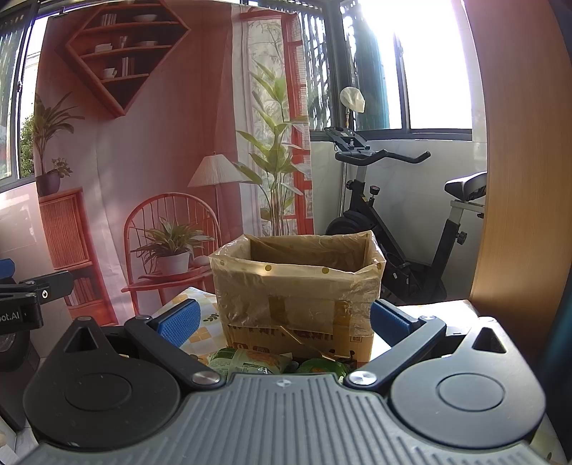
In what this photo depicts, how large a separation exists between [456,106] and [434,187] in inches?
19.59

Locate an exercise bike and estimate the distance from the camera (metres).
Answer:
[382,231], 1.304 metres

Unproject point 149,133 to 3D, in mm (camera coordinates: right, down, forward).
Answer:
(-509, -388, 873)

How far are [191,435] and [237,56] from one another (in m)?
1.261

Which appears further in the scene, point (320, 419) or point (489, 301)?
point (489, 301)

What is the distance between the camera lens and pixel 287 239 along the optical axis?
2.038 feet

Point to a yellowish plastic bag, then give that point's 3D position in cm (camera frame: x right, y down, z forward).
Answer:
[296, 285], at (2.1, 8.0, 42.3)

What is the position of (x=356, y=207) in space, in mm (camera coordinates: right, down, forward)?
(406, -157, 1445)

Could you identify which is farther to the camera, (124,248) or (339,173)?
(339,173)

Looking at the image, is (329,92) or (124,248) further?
(329,92)

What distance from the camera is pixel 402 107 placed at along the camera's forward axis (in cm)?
143.8

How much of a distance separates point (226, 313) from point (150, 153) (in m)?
0.734

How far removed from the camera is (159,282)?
1020 mm

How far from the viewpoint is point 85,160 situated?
2.493ft

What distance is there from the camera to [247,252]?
630mm

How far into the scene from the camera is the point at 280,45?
3.493 ft

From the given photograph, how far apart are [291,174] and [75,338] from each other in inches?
48.72

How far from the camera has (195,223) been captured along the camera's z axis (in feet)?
3.462

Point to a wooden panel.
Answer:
(522,161)

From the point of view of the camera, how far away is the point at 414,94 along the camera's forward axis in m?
1.353
